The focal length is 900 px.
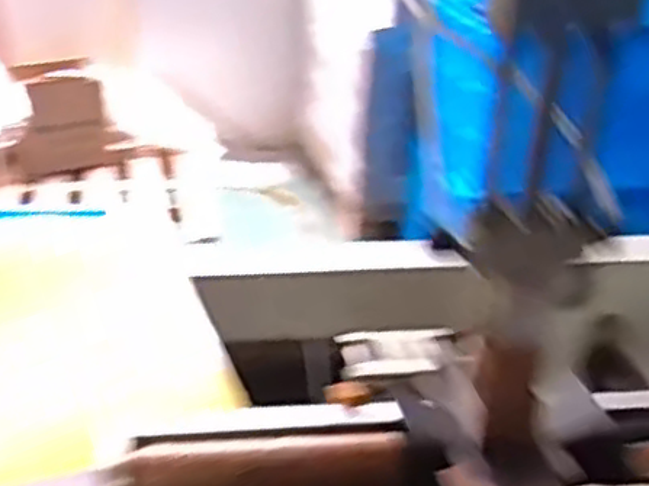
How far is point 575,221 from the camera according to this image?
1.982 feet

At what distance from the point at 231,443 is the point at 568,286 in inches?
25.12

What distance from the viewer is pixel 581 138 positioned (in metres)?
0.602

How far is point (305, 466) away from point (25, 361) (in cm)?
35.3

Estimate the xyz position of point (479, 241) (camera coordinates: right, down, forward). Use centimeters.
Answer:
(9.8, -0.3, 60.6)

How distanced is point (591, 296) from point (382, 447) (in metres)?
0.604

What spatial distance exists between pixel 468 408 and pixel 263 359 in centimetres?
36.5

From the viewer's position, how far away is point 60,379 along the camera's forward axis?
897mm

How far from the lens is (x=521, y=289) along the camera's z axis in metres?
0.620

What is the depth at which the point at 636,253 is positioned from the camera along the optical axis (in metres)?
1.196

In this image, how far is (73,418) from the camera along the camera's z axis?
2.865 ft

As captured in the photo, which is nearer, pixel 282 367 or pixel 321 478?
pixel 321 478

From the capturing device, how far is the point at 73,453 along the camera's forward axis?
859 millimetres

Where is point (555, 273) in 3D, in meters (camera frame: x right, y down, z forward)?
(0.294, 0.035, 1.231)

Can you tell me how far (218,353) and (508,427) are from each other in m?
0.345

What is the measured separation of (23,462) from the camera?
85.2 centimetres

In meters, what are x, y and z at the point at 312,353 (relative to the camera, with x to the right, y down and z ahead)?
(-0.018, 0.118, 1.001)

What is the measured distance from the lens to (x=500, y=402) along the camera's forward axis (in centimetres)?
65.2

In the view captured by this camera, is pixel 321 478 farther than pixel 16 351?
No

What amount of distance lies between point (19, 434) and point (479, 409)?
17.87 inches
